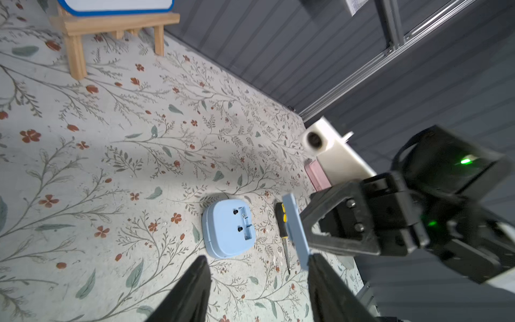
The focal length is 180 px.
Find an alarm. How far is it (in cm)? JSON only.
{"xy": [227, 230], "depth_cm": 30.4}
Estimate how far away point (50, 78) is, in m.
0.25
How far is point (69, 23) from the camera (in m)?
0.22
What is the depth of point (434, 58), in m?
0.61
